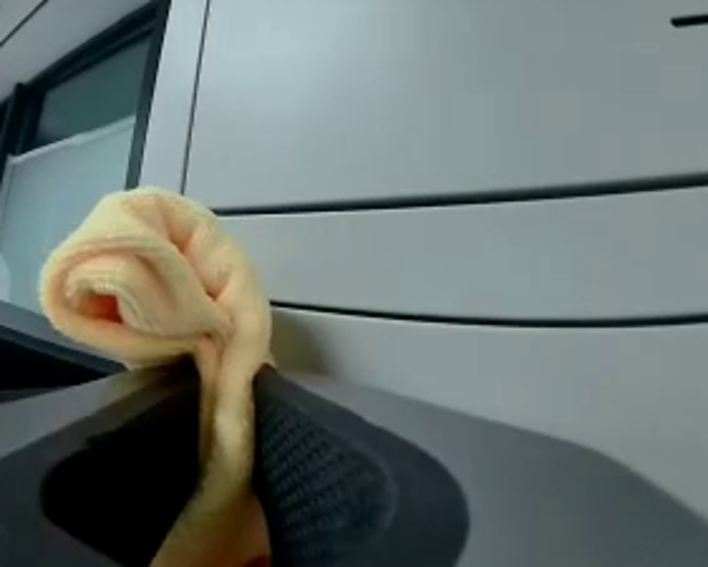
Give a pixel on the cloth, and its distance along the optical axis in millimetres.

(154, 288), 89 mm

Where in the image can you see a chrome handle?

No chrome handle in view

